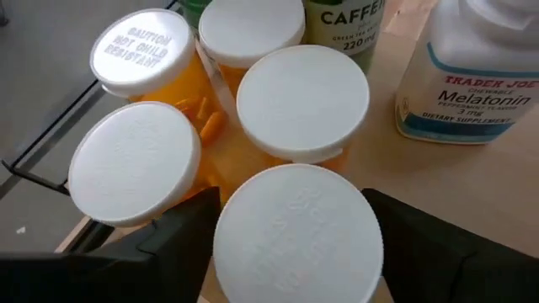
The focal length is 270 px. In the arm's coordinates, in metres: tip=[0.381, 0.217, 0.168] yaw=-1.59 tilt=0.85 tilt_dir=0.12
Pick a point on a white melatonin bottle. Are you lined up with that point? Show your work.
White melatonin bottle: pixel (472, 71)
Going straight down, the gripper lands at: (296, 200)
Offset right in the image ≈ 0.067 m
Offset up in the image ≈ 0.038 m
Image right, in the arm's axes = (cos(yaw), sin(yaw)) = (cos(-1.59), sin(-1.59)) = (-0.019, -1.000)
Image up, in the arm's axes = (-sin(yaw), cos(yaw)) = (1.000, -0.019)
Move = offset right * image right + offset up * image up = 0.067 * (-0.019, -1.000) + 0.038 * (1.000, -0.019) = (0.037, -0.068) m
Goal = tip + move = (0.381, 0.217) + (0.037, -0.068) = (0.418, 0.149) m
Length of the move = sqrt(0.037^2 + (-0.068)^2) = 0.077 m
Lined up (within 0.02 m)? 0.077 >= 0.02, so no
